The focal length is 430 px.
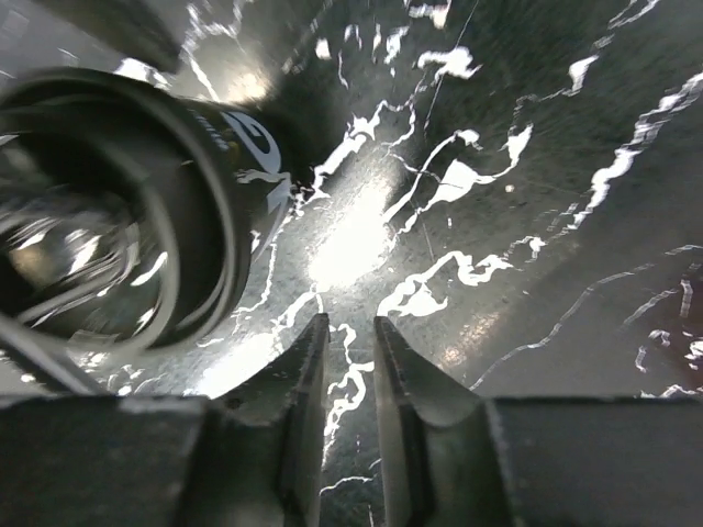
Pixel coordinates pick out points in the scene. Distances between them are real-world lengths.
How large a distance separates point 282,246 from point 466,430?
194mm

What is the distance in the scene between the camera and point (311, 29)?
0.590ft

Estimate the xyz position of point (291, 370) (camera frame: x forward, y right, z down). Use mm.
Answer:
(94, -14, 22)

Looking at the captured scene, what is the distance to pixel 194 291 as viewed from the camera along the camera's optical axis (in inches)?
4.67

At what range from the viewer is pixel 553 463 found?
0.031 metres

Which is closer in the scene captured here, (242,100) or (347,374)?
(242,100)

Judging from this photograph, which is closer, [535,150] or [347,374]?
[535,150]

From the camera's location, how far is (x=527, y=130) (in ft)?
0.579

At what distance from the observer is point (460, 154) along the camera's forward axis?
18.6cm

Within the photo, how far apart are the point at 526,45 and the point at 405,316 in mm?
131

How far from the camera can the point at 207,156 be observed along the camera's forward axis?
4.44 inches

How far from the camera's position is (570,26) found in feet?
0.525

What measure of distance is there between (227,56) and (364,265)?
0.375 ft

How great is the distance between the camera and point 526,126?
0.578 ft

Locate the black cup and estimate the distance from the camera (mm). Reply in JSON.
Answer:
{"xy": [165, 219], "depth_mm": 105}

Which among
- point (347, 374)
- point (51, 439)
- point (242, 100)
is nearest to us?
point (51, 439)

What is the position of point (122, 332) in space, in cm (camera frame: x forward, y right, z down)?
(12.3, -6.7, 1.8)
